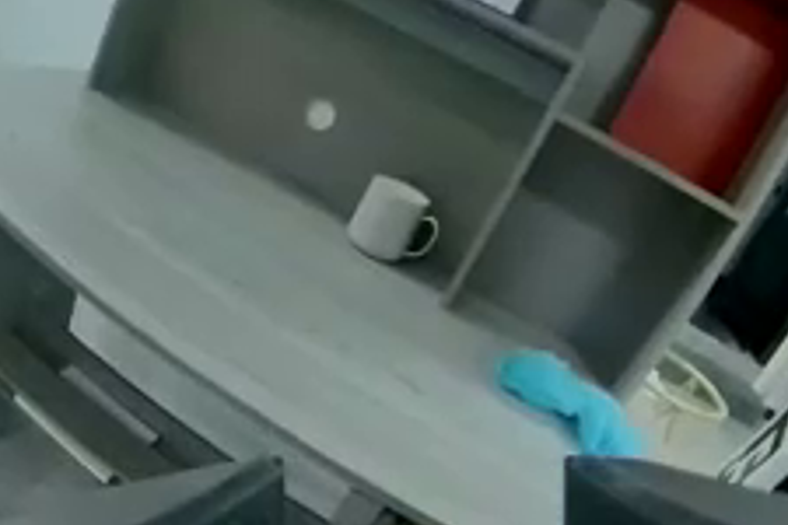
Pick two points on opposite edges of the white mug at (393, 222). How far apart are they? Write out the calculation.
Real span ~ 12.4 cm
Endpoints: (358, 205), (436, 244)
Span in the image = sqrt((436 - 358)**2 + (244 - 205)**2) = 87 px
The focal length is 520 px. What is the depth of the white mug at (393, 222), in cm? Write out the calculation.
Depth = focal length * real span / span in the image = 520 * 12.4 / 87 = 74.1 cm
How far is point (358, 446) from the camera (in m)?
0.356
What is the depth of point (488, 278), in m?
0.769
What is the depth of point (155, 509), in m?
0.063
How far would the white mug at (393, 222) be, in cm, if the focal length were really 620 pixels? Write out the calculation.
Depth = focal length * real span / span in the image = 620 * 12.4 / 87 = 88.4 cm
